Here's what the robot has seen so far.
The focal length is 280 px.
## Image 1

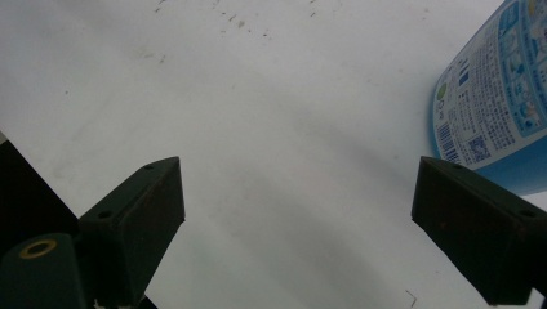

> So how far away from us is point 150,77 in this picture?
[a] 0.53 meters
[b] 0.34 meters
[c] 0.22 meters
[c]
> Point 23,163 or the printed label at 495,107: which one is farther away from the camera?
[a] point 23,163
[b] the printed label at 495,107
[a]
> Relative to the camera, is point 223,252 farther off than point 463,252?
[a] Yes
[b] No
[a]
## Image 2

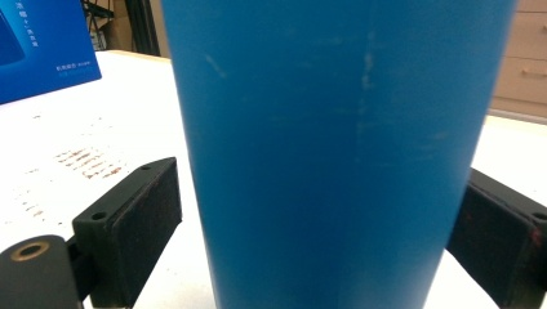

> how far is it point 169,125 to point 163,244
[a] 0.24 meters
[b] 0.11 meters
[a]
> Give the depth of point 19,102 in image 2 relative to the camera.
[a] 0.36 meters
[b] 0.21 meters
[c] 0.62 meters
[a]
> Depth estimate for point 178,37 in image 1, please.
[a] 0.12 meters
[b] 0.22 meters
[b]
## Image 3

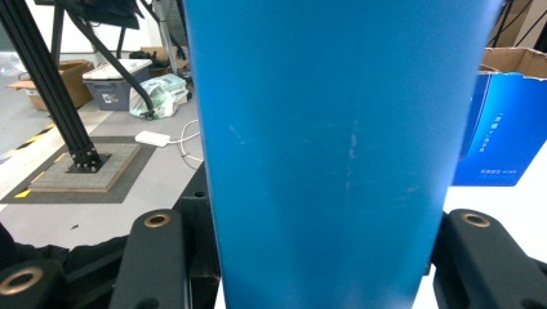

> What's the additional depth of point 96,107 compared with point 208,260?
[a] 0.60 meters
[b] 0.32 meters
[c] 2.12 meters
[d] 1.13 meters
[c]
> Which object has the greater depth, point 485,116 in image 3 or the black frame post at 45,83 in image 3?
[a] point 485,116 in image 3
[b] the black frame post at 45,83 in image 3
[b]
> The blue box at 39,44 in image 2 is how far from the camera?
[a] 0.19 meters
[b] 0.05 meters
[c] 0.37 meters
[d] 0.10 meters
[c]
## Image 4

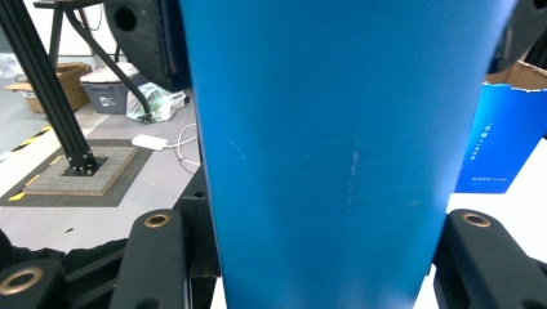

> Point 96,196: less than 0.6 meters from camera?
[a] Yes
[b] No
[b]
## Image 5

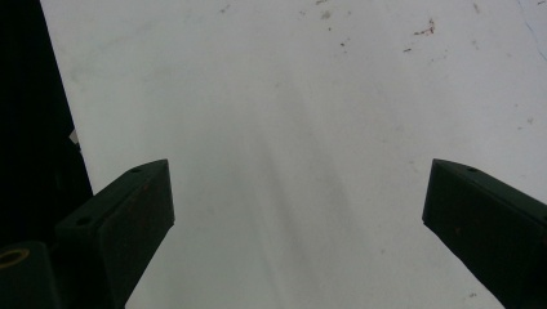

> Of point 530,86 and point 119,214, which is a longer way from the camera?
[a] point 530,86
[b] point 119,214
[a]
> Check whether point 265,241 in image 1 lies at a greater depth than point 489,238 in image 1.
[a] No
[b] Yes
[b]
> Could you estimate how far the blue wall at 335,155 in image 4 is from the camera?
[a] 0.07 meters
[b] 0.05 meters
[b]
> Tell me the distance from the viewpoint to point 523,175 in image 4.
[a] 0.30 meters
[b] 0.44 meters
[b]
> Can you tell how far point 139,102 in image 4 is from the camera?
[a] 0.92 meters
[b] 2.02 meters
[b]
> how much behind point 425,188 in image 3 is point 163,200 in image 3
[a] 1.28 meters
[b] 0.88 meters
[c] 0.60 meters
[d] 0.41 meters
[a]
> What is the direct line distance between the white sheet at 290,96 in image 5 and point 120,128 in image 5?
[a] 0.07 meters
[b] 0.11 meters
[b]
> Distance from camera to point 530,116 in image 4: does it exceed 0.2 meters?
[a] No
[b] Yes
[b]
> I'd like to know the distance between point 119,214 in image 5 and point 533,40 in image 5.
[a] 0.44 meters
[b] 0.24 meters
[b]
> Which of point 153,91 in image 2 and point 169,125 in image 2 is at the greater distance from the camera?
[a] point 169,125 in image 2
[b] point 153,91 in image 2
[b]
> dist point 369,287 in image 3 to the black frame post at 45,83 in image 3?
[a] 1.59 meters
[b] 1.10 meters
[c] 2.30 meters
[a]
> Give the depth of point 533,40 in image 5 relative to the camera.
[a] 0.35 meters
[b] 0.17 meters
[b]
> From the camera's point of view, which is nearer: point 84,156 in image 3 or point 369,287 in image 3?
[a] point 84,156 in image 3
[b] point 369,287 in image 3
[b]
